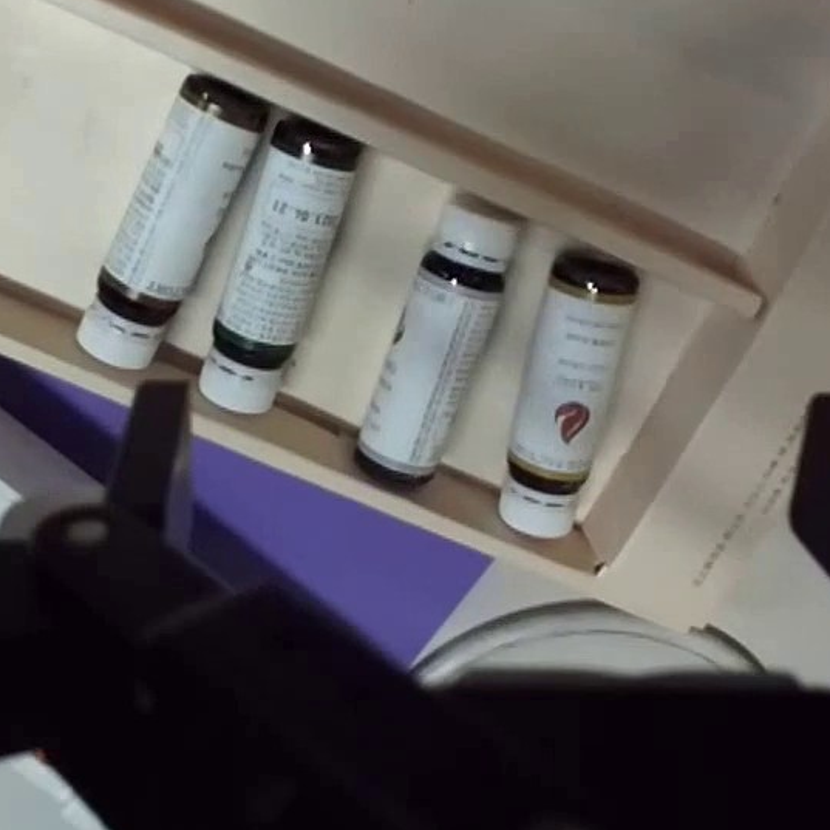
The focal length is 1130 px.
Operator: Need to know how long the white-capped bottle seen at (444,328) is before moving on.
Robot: 8 centimeters
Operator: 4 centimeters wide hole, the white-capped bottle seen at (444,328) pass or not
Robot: yes
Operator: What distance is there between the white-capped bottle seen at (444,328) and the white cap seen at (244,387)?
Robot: 6 centimeters
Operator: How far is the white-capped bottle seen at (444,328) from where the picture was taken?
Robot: 30 centimeters
